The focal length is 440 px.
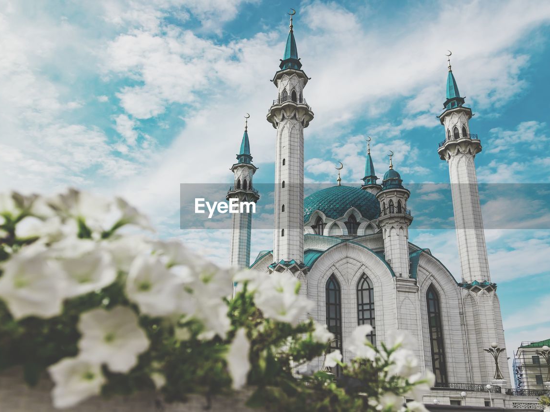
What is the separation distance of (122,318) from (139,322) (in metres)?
0.11

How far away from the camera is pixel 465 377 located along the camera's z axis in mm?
23094

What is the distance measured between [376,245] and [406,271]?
4.36 m

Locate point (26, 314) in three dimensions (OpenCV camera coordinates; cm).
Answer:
(-48, 21, 85)

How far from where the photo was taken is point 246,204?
2807 centimetres

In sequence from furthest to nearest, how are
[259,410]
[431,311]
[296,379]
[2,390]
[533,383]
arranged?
[533,383] → [431,311] → [296,379] → [259,410] → [2,390]

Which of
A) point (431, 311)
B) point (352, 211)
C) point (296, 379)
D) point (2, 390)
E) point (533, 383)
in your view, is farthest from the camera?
point (533, 383)

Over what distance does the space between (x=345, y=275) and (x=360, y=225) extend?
6562 mm

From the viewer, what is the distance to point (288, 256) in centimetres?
2150

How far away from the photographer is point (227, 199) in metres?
29.8

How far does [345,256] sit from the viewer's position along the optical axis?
78.7ft

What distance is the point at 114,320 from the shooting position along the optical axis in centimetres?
95

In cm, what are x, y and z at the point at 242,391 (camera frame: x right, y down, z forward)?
(-10, 59, 141)

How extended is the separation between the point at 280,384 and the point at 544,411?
1098 cm

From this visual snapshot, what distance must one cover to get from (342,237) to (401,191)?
205 inches

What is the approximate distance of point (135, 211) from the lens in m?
1.19

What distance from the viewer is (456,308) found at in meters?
24.5

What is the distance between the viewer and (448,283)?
25.0 m

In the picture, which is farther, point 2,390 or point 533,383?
point 533,383

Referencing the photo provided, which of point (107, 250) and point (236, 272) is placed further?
point (236, 272)

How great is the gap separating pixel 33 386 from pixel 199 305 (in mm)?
415

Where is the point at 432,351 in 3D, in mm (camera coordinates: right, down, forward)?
(8332, 7729, 23399)

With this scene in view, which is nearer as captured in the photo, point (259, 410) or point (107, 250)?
point (107, 250)
